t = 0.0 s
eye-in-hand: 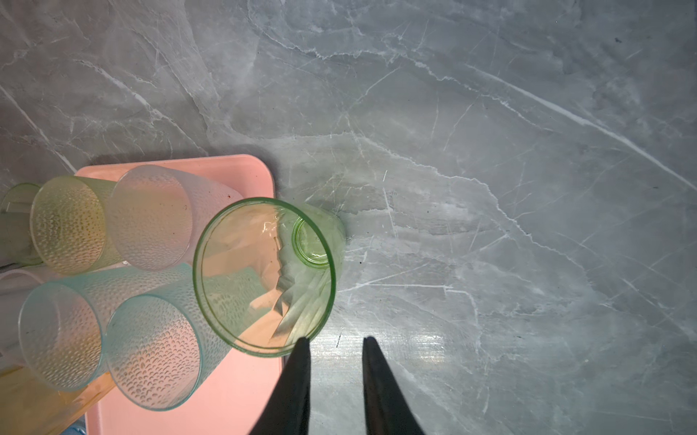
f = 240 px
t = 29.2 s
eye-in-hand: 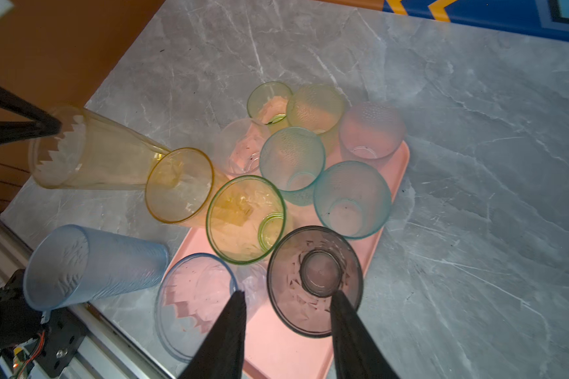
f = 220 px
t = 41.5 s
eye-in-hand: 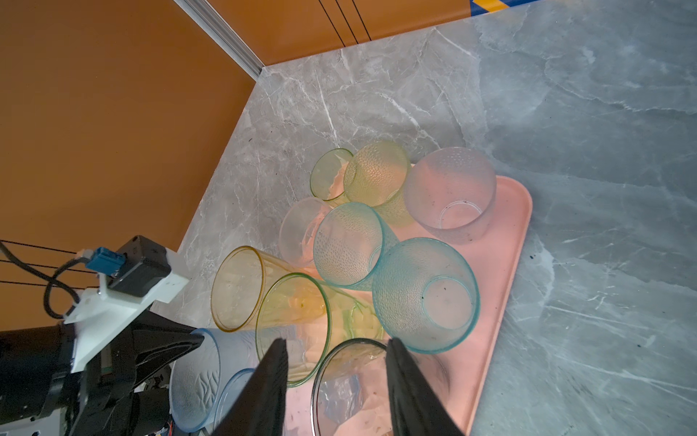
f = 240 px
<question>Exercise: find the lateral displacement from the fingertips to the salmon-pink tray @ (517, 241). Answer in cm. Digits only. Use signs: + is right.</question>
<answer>18.4</answer>
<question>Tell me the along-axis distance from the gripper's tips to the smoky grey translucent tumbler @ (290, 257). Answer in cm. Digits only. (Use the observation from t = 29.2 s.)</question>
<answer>10.6</answer>
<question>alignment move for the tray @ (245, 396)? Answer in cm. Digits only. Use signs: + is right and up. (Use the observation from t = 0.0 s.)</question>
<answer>[-11.6, -22.6]</answer>
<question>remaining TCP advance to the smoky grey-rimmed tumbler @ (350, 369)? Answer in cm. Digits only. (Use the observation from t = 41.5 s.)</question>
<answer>5.8</answer>
